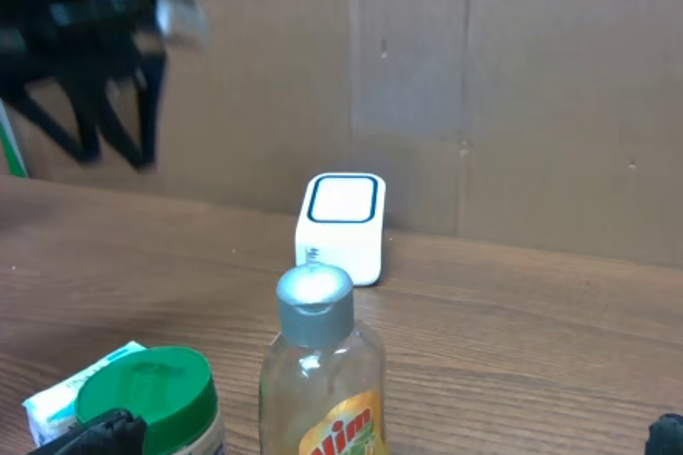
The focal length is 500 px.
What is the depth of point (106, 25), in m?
0.283
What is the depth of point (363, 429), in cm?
22.9
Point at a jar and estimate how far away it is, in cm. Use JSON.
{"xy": [155, 384], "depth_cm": 26.3}
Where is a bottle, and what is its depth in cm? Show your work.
Location: (324, 440)
Opposite edges: (260, 401), (384, 397)
Apparent span = √((384 - 260)² + (401 - 397)²) = 124 px
Physical span ≈ 5.6 cm
Distance from the camera = focal length × physical span / apparent span = 500 × 5.6 / 124 = 22.6 cm
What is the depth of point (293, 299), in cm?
20.9
